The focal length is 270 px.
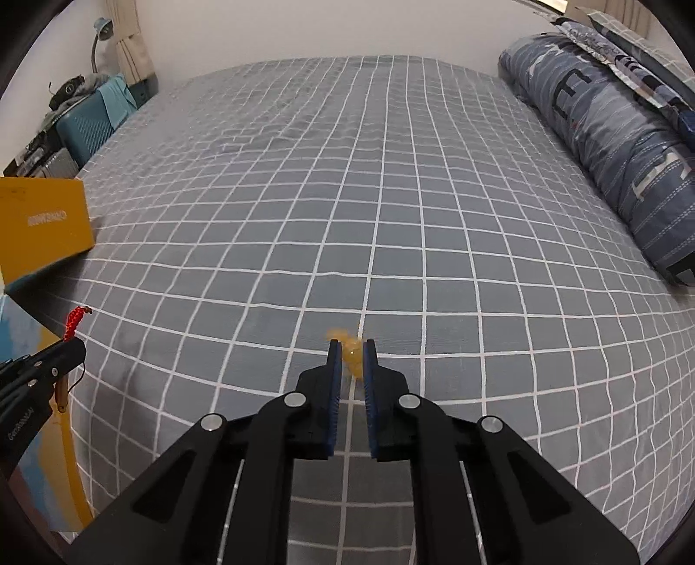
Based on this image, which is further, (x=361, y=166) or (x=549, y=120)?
(x=549, y=120)

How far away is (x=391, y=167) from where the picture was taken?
0.36 m

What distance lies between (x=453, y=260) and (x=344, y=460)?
0.20 metres

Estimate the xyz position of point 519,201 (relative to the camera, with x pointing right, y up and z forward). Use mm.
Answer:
(239, 119, 323)

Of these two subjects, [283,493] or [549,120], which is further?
[549,120]

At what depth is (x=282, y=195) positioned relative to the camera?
1.038 ft

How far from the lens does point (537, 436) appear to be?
0.15 m

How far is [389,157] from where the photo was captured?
1.251ft

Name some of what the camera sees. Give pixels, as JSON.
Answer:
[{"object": "red cord", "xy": [74, 323]}, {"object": "yellow bead bracelet", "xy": [351, 355]}]

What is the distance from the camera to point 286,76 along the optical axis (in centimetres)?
62.5

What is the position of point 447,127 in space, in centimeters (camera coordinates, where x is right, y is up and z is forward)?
(19.2, 32.5, 46.5)

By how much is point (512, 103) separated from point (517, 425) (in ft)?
2.75

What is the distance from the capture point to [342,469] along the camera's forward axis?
14.4cm

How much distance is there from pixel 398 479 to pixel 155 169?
2.043 feet

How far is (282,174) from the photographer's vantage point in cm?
34.7

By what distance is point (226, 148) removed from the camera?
0.41 m

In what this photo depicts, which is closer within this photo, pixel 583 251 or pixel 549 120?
pixel 583 251

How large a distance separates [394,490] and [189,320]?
0.708 feet
